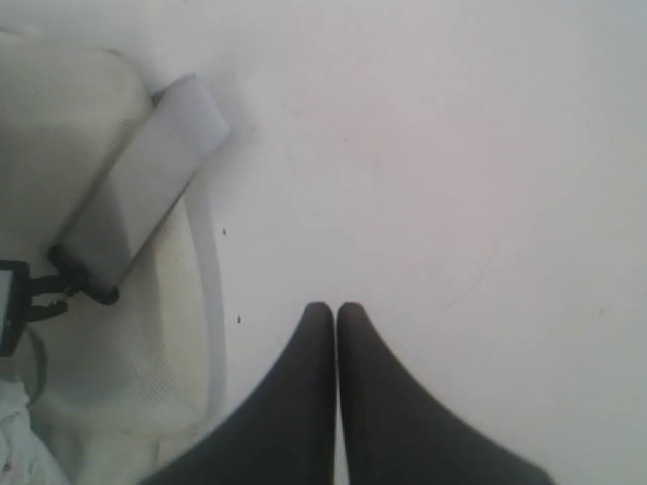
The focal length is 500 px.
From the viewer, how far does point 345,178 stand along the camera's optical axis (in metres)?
0.325

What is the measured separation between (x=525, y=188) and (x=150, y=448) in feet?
0.939

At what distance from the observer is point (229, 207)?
321mm

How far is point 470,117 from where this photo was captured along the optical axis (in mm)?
329

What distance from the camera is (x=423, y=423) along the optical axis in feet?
0.234

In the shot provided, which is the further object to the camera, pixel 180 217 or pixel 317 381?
pixel 180 217

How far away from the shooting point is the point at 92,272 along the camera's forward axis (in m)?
0.296

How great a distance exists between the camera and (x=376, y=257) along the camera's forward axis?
0.324 meters

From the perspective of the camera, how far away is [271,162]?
0.323 metres

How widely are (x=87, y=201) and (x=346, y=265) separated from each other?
160 millimetres

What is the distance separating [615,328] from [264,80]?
0.279m

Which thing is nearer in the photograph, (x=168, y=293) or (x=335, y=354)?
(x=335, y=354)

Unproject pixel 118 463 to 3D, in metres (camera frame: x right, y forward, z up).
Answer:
(-0.121, 0.300, -0.145)

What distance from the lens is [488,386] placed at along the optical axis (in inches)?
12.64

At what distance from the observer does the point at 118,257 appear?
0.976ft

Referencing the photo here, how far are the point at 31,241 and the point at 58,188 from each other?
34mm

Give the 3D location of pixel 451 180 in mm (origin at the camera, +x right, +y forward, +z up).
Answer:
(85, 327, 26)

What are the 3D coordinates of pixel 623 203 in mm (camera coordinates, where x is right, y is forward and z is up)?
(198, 331, 11)

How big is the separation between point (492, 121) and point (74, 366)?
12.00 inches

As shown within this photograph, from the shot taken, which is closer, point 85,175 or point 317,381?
point 317,381

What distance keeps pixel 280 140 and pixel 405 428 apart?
0.270m
